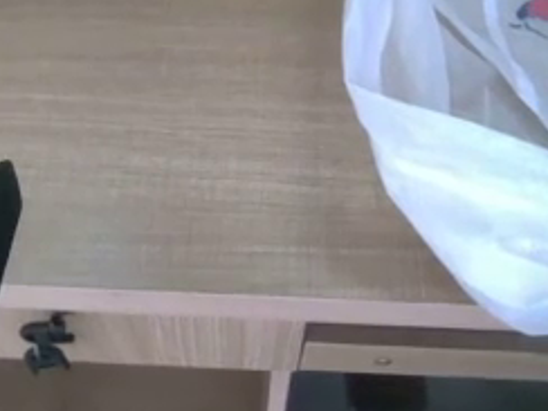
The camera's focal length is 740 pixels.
How far back from the lens is the spot at (x=468, y=299)?
Answer: Around 39.7 cm.
depth of the spot at (x=46, y=261)
Answer: Around 39.0 cm.
How far is the spot at (x=79, y=178) from where the picture was taken?
Answer: Around 42.2 cm.
Next: depth of the spot at (x=421, y=7) minus depth of the spot at (x=281, y=297).
Answer: Around 8.6 cm.
